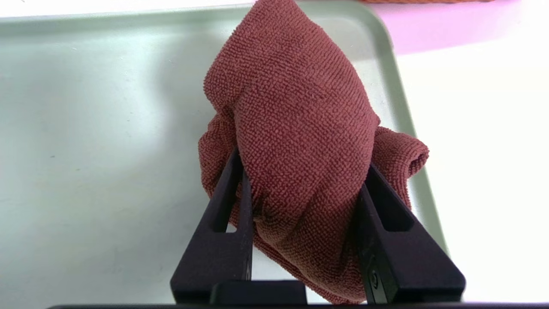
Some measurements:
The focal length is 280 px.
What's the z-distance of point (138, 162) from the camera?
15.8 centimetres
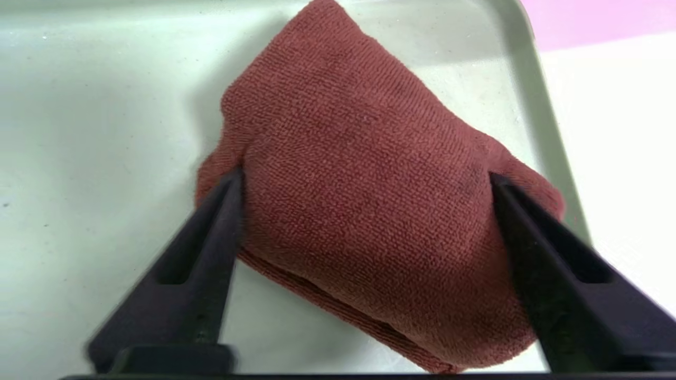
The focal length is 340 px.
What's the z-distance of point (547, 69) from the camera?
16.4 centimetres
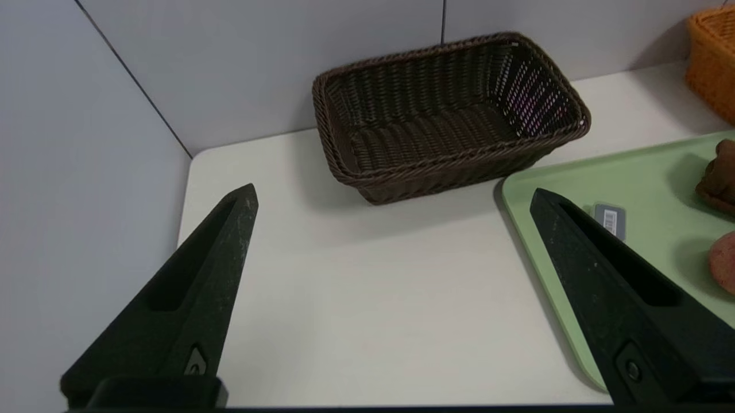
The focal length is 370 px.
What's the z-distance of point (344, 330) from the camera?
40.3 centimetres
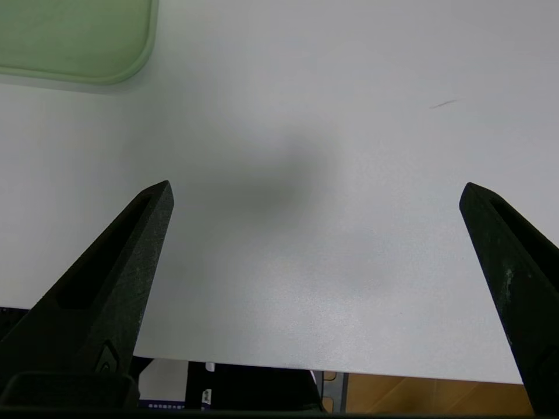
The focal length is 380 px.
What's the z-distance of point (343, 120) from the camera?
24.9 centimetres
